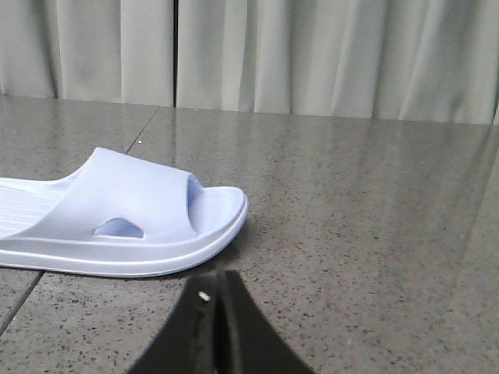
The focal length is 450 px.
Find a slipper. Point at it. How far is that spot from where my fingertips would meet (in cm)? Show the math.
Where the fingertips would meet: at (216, 308), depth ≈ 11.7 cm
Slipper: at (126, 217), depth ≈ 28.7 cm
Ahead = object depth − fingertip depth = 28.7 − 11.7 = 17.0 cm
Right of the fingertips ≈ -5.3 cm
Down from the fingertips ≈ -1.2 cm
Total distance = √(ahead² + right² + down²) = √(17.0² + (-5.3)² + (-1.2)²) = 17.8 cm
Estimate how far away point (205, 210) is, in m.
0.333
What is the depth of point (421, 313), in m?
0.270
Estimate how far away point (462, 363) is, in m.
0.233
